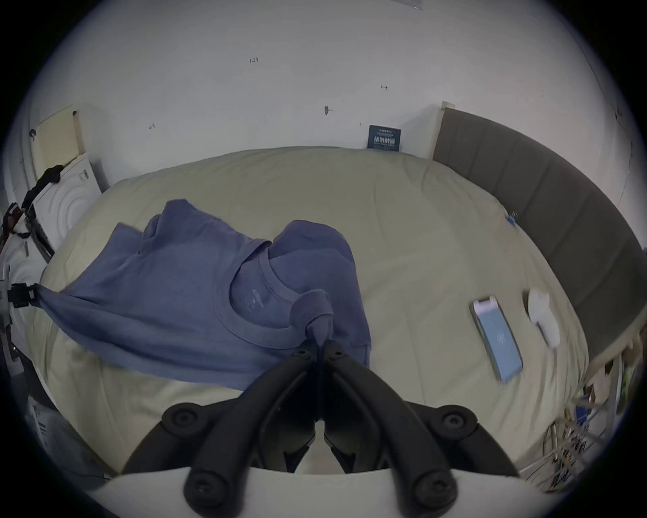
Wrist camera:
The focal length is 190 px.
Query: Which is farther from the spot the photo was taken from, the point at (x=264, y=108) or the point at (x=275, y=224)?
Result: The point at (x=264, y=108).
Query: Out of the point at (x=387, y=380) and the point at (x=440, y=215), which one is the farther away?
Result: The point at (x=440, y=215).
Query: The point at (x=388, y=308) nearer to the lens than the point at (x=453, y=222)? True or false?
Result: True.
